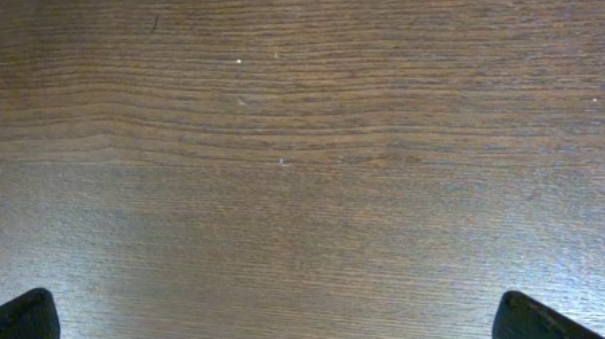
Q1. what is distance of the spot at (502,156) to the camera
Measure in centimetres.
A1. 20.9

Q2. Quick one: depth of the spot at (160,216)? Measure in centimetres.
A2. 23.9

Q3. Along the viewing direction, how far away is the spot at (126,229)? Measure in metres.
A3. 0.243

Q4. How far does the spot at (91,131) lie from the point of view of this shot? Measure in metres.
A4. 0.235

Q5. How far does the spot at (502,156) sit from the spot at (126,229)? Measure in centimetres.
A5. 20.1

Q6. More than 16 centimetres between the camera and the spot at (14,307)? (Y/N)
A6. N

